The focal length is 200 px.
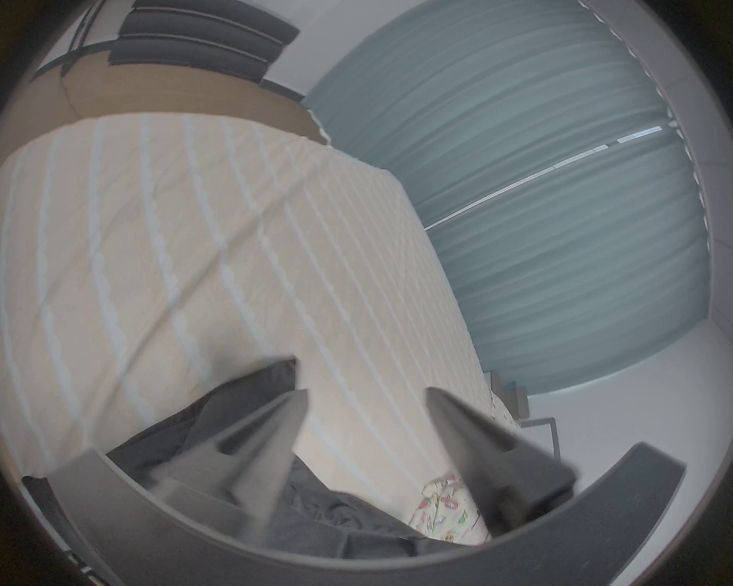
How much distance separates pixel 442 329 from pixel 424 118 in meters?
1.359

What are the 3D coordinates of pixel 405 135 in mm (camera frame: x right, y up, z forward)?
(281, 1102, 1142)

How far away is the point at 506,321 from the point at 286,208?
156.9cm

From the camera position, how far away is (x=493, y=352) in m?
1.401

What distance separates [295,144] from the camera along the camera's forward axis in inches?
15.61

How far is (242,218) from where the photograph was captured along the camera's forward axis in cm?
24.9

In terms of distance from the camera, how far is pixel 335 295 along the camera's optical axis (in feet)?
1.150

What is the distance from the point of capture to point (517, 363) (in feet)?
4.354

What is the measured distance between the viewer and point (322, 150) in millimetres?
486

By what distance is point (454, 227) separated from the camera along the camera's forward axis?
4.043ft

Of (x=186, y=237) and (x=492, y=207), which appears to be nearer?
(x=186, y=237)

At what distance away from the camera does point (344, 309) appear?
357 millimetres

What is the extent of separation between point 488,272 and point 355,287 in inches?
47.46

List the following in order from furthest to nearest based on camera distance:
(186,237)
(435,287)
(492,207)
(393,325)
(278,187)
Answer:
(492,207), (435,287), (393,325), (278,187), (186,237)

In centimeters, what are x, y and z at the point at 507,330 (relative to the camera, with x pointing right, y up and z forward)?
(107.5, -28.8, 128.9)

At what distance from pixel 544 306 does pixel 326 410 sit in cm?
156.3

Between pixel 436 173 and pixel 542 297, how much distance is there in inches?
44.06

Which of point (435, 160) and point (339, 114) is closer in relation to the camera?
point (435, 160)

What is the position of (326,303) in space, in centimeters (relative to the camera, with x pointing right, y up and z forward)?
(-6.6, -1.7, 32.7)

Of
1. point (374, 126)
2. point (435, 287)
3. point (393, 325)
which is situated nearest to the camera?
point (393, 325)

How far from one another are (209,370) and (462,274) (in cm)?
145.2

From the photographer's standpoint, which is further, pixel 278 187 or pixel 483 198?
pixel 483 198

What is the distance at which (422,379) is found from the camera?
49.3 cm
